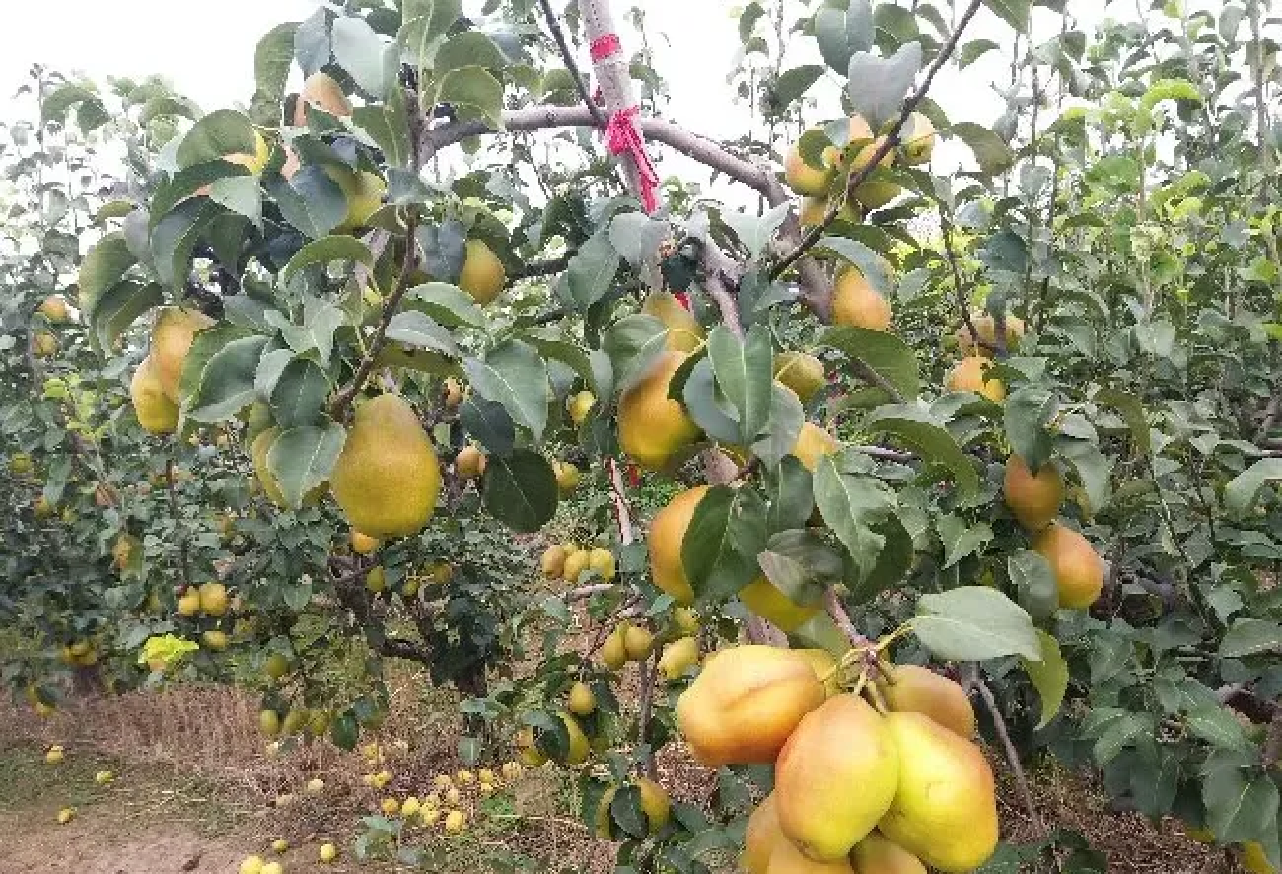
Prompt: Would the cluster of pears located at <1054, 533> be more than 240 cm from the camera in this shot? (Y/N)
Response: N

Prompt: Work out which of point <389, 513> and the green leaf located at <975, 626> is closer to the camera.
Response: green leaf located at <975, 626>

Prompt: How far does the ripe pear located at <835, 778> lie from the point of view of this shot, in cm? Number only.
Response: 83.3

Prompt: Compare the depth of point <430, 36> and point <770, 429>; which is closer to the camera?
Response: point <770, 429>

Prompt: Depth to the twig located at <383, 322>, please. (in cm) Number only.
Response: 94.9

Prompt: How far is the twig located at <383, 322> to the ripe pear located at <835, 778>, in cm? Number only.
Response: 41.8

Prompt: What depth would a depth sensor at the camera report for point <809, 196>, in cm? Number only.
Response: 137.1

